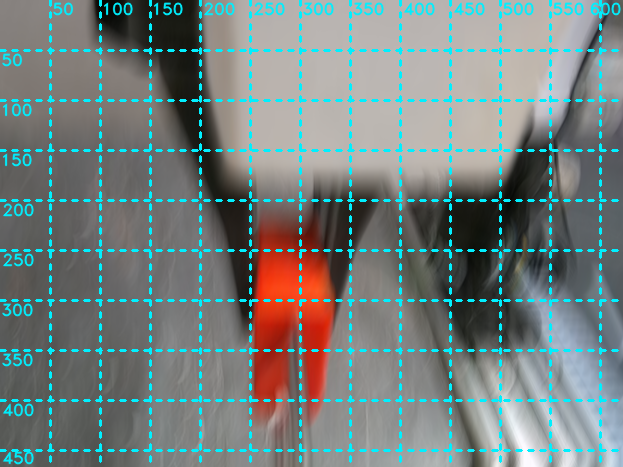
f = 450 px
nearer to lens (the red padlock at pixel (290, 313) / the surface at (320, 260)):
The red padlock at pixel (290, 313)
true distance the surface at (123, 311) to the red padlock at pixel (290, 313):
32 cm
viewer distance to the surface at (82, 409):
31 cm
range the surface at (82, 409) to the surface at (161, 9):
30 cm
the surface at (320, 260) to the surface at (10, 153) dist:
58 cm
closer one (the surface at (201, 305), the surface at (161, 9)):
The surface at (161, 9)
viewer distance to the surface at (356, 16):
4 cm
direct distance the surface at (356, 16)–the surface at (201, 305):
38 cm
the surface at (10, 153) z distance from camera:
56 cm
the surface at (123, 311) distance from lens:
38 cm
